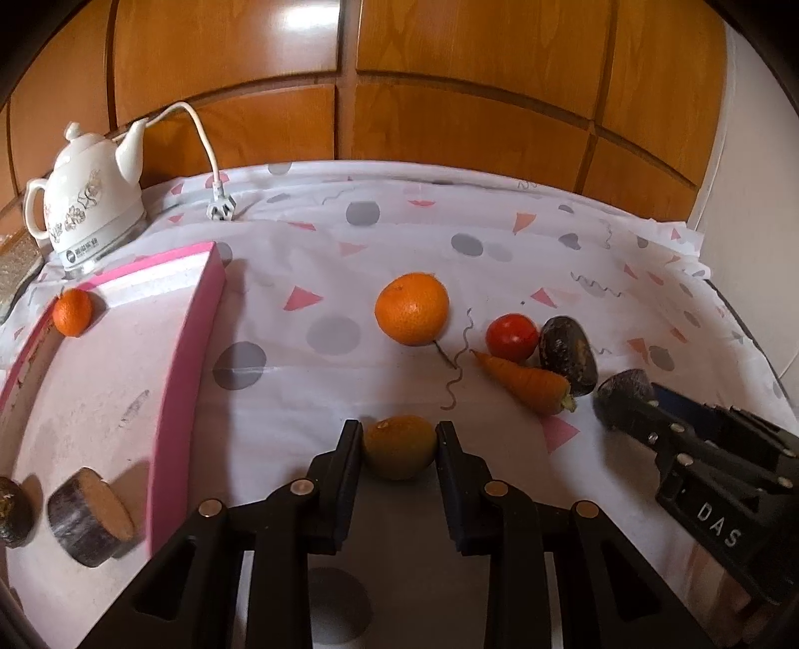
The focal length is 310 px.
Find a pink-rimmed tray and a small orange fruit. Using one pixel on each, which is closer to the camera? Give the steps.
Pink-rimmed tray: at (134, 395), depth ≈ 12.0 cm
Small orange fruit: at (412, 309), depth ≈ 15.3 cm
Comparison: 12.0 < 15.3
Closer: pink-rimmed tray
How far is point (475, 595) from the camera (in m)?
0.082
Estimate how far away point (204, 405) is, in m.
0.125
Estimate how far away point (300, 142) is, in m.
0.330
